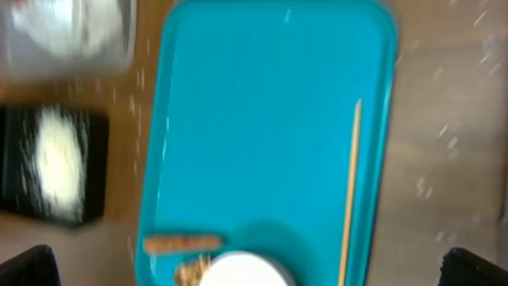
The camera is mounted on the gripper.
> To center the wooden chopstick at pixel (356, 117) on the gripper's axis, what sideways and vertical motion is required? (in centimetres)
Right 11 cm, down 10 cm
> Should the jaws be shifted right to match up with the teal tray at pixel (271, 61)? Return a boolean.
True
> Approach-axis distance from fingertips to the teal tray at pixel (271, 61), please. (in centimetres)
Roughly 39 cm
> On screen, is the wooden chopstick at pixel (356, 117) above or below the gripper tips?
Above
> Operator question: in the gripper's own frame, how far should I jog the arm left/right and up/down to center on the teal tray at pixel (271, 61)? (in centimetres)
Right 3 cm, down 6 cm
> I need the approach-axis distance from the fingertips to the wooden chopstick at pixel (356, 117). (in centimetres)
Roughly 32 cm
